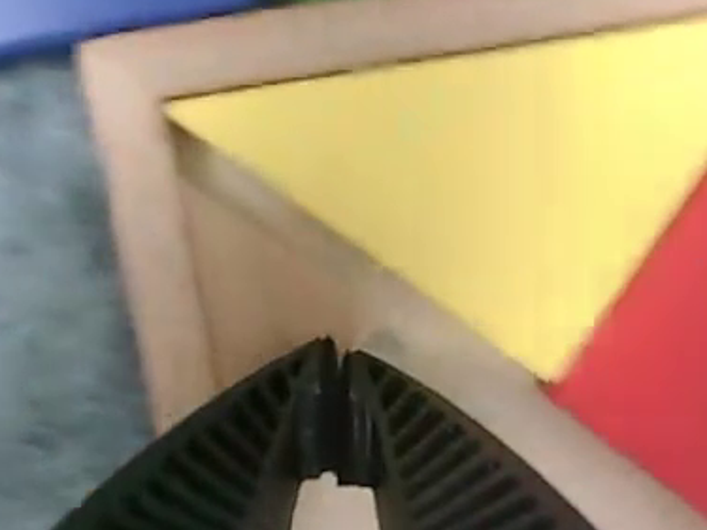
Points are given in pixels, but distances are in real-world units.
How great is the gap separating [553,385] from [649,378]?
1.5 centimetres

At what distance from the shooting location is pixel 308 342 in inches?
5.43

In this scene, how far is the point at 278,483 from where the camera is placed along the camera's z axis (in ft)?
0.350

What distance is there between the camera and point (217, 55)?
126mm

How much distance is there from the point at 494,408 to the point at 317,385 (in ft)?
0.122

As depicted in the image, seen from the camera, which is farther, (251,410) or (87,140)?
(87,140)

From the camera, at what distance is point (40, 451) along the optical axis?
14.0 cm

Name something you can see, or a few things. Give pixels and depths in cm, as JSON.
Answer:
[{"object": "yellow triangle", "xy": [534, 180], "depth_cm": 13.0}, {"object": "tray", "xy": [140, 257], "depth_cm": 12.8}]

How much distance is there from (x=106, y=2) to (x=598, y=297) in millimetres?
87

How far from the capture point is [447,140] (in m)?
0.129

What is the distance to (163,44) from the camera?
0.125m

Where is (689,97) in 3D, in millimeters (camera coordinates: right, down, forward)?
(53, -26, 130)

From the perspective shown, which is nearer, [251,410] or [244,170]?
[251,410]

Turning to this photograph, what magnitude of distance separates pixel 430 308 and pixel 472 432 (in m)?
0.034

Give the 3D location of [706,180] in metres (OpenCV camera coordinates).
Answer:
(0.056, -0.013, 0.131)

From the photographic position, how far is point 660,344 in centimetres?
13.2

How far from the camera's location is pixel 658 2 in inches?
5.12
